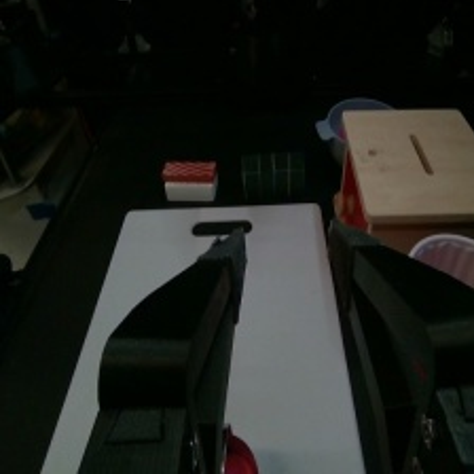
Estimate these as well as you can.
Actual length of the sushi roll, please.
9 cm.

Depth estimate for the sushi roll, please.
About 47 cm from the camera.

